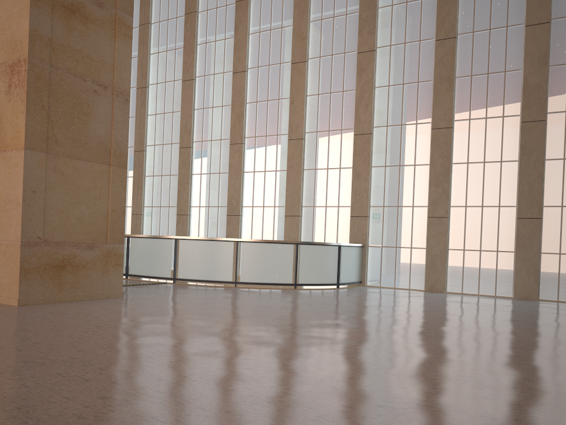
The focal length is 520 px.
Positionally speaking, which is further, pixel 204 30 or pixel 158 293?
pixel 204 30

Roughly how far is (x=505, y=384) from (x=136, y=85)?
27.4 m

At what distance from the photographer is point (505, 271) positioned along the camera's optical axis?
19.2 meters

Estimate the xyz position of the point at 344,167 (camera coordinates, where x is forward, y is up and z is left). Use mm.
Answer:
(22776, 1929, -2695)

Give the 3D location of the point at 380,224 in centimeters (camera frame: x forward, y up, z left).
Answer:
(2178, -50, -410)

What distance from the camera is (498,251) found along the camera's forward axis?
63.5ft

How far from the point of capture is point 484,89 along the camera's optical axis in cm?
2012

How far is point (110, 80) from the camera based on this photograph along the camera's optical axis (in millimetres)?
13921

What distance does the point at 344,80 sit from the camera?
23.1m

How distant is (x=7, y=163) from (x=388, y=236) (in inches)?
570

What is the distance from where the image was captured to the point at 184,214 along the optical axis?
27078mm

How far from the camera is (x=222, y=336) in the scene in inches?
348

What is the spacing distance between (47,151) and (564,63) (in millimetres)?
17216

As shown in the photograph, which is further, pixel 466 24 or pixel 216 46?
pixel 216 46

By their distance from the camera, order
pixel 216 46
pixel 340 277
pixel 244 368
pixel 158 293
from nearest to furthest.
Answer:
pixel 244 368, pixel 158 293, pixel 340 277, pixel 216 46

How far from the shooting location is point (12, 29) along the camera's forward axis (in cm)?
1224

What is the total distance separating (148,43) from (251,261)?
54.0 ft

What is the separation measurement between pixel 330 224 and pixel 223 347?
15383 millimetres

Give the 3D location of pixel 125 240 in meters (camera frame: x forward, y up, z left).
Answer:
(20.57, -1.12, 6.25)

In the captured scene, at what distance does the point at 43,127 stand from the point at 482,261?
15.6m

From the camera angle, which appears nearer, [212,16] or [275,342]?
[275,342]

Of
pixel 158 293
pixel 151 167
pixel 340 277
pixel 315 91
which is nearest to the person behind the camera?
pixel 158 293

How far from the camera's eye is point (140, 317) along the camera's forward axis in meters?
10.6
